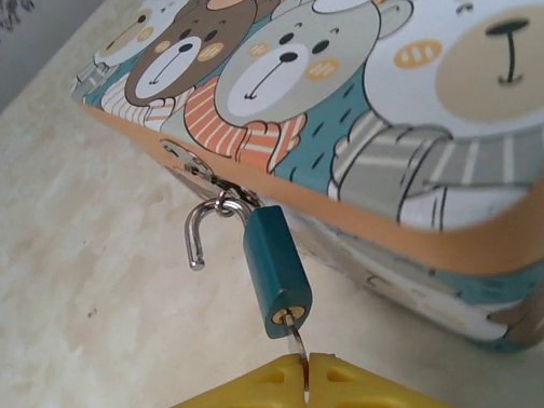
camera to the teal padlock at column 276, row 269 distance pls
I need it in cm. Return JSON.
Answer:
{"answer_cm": 9.3}
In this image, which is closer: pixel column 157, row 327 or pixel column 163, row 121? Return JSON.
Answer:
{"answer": "pixel column 163, row 121"}
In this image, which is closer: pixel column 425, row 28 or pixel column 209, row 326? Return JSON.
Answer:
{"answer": "pixel column 425, row 28"}
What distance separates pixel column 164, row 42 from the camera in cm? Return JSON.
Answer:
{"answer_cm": 14.5}
